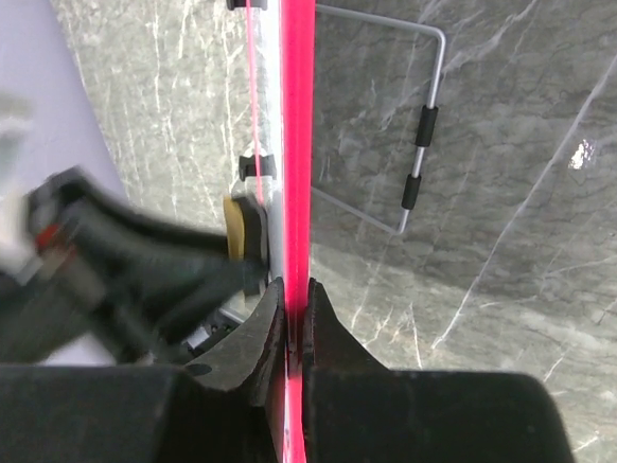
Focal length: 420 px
Question: Locate a whiteboard with one point.
Answer: (298, 144)

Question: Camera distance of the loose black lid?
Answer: loose black lid not visible

